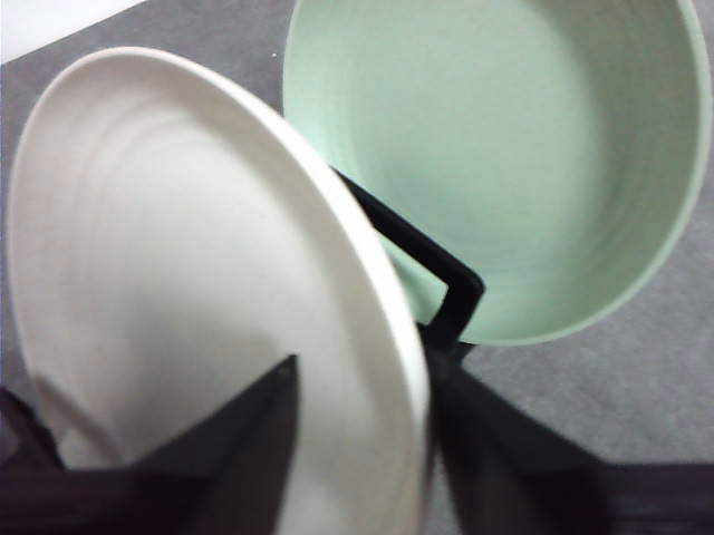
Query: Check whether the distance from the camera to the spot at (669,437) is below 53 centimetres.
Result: Yes.
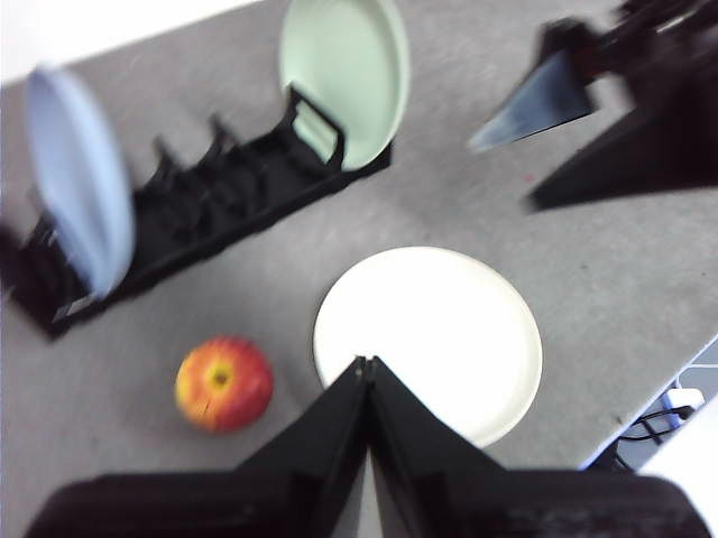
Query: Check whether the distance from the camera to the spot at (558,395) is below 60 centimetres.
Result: Yes.
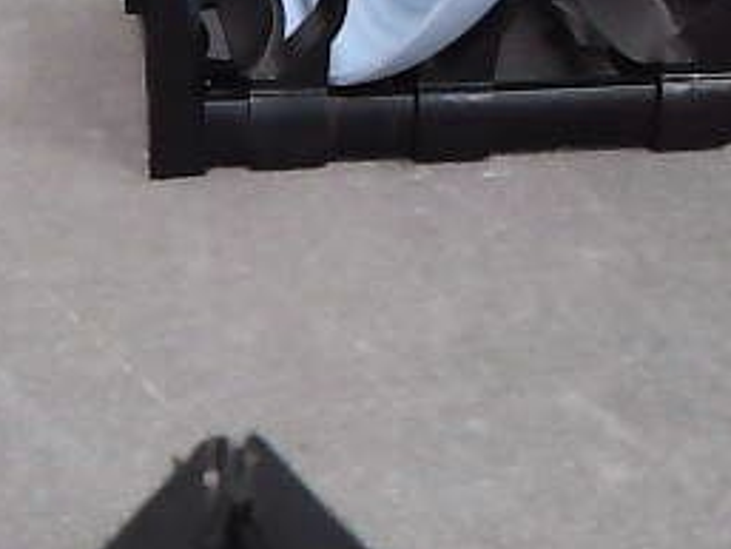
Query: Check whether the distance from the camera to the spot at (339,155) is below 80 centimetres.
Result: Yes.
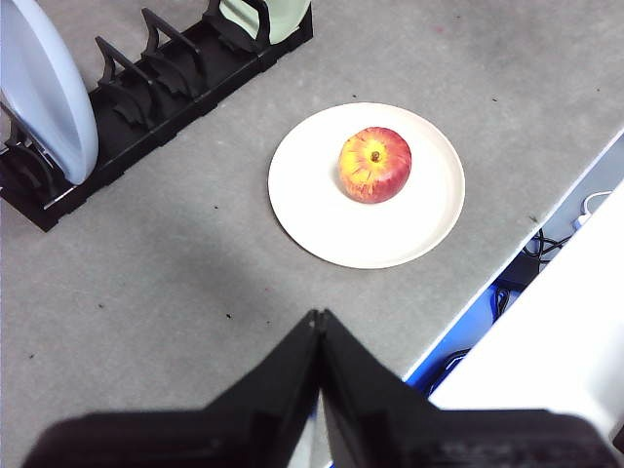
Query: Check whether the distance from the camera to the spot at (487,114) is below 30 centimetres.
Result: No.
